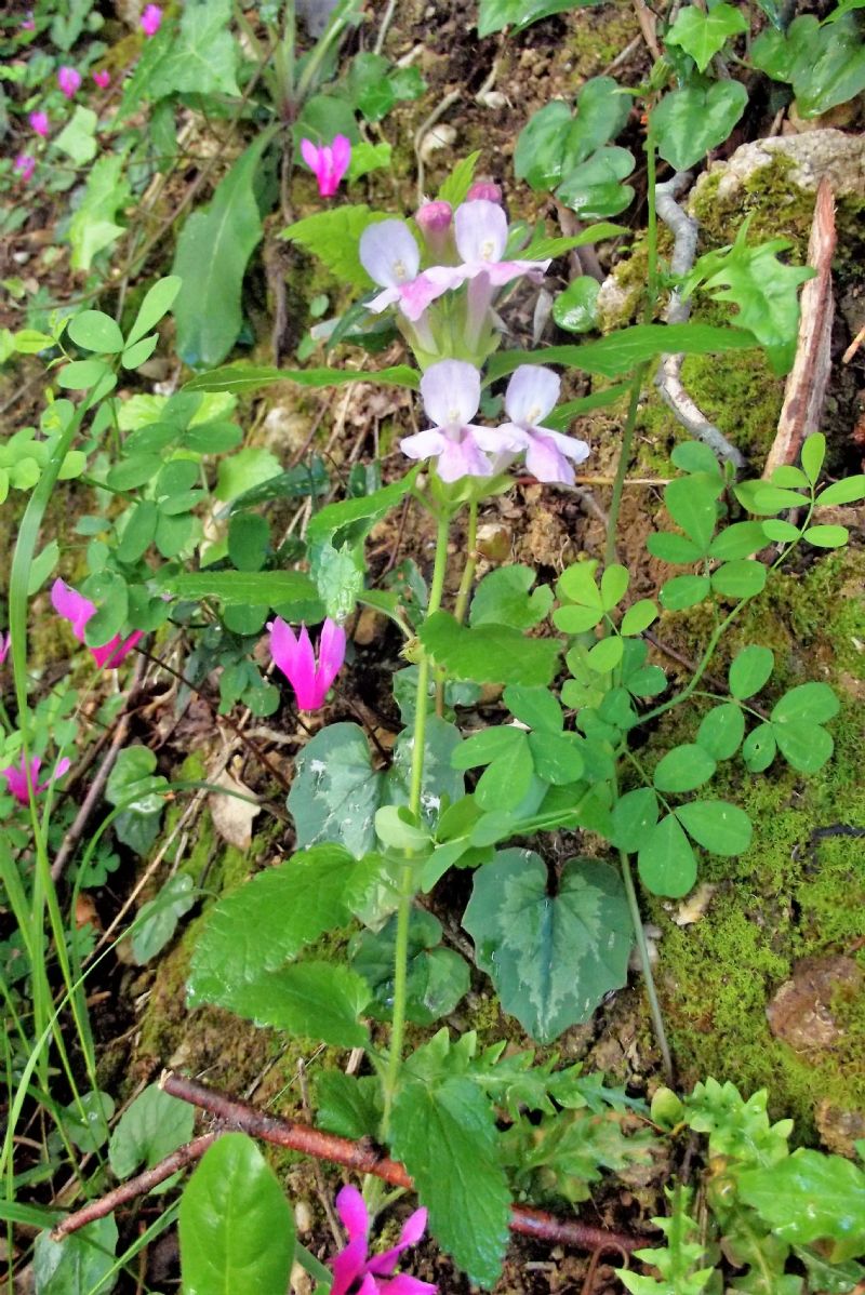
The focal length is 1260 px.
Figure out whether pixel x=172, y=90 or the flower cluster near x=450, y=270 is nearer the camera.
the flower cluster near x=450, y=270

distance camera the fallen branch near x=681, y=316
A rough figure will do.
roughly 19 inches

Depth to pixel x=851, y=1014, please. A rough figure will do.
roughly 15 inches

